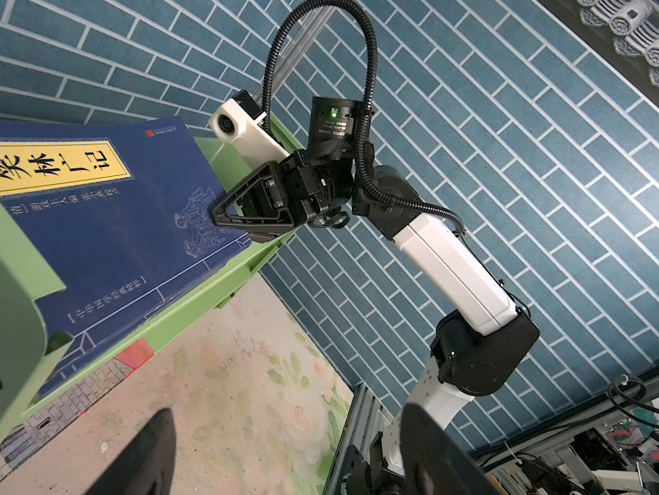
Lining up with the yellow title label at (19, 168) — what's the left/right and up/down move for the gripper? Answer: left 14.7 centimeters and up 3.5 centimeters
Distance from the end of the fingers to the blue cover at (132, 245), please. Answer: about 17.4 centimeters
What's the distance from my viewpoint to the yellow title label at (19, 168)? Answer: about 18.2 centimeters
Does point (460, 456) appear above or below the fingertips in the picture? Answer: below
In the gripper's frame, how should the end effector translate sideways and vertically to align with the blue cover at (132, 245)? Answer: left 10.4 centimeters and down 2.2 centimeters
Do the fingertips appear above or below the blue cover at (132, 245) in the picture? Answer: below
